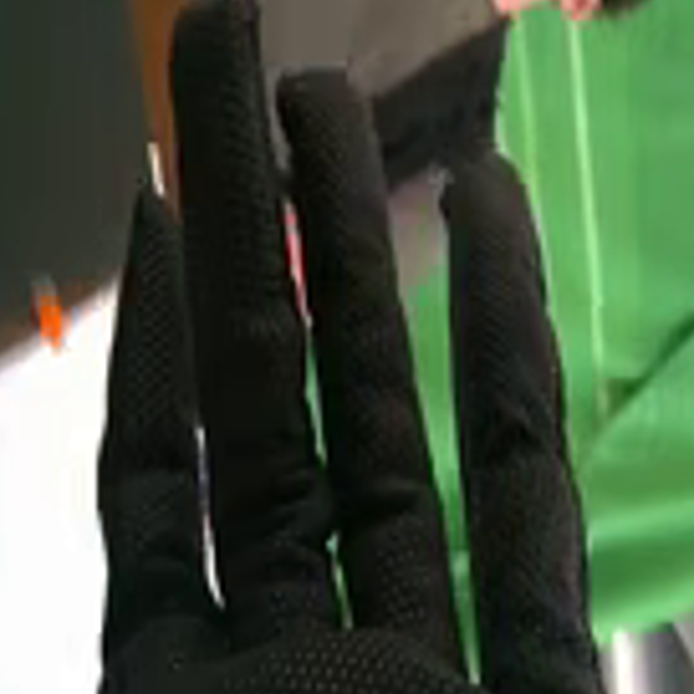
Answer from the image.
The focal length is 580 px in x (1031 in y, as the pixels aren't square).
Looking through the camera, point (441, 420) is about 1.395 meters away.
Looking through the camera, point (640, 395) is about 1.429 meters away.
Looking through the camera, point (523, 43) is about 1.397 meters away.
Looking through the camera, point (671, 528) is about 1.445 meters away.
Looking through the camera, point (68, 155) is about 0.290 meters away.
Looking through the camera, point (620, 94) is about 1.394 meters away.
